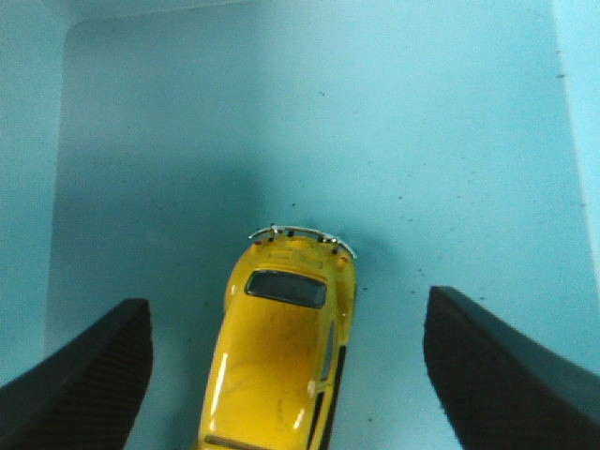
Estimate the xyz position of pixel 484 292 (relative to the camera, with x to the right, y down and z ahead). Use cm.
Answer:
(7.1, 3.5, 18.0)

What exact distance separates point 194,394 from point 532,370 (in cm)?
15.0

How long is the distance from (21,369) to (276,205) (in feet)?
0.399

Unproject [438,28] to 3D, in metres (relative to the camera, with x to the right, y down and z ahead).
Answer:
(0.060, -0.077, 0.204)

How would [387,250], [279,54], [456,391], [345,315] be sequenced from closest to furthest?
[456,391], [345,315], [387,250], [279,54]

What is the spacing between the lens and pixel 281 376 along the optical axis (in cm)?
14.1

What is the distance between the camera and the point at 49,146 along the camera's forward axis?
8.31 inches

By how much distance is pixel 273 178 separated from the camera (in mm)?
201

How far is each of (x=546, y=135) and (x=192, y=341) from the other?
0.549ft

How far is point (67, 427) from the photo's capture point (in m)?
0.070

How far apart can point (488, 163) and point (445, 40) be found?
0.190ft

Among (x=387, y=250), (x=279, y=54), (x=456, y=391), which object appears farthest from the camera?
(x=279, y=54)

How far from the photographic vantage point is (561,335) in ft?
0.566

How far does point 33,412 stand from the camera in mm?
64

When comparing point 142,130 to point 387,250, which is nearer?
point 387,250

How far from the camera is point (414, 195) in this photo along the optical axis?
0.191 meters

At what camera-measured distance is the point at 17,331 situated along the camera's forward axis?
7.31 inches

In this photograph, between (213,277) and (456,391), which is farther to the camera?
(213,277)

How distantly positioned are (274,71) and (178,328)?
121 mm

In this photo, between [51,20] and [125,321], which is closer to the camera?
[125,321]

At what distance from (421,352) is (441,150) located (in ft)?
0.270

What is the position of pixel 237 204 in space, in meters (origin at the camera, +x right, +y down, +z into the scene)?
(-0.028, 0.000, 0.201)

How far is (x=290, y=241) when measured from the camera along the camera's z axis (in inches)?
6.70
